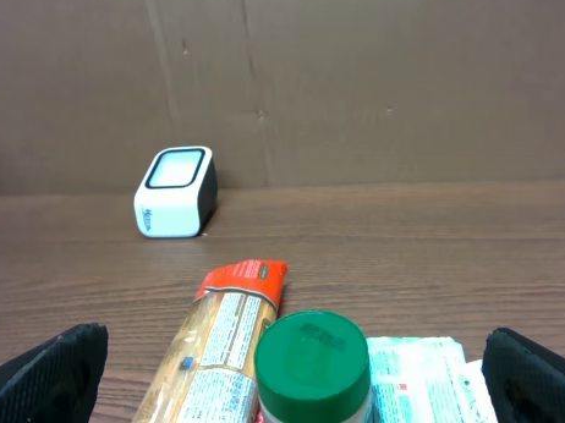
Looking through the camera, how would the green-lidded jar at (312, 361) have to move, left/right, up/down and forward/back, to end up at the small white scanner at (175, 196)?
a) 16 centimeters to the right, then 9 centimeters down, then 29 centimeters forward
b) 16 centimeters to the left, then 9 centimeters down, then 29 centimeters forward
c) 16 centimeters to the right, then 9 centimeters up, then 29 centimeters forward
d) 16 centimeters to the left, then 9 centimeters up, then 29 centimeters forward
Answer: d
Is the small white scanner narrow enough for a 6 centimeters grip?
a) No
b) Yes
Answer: a
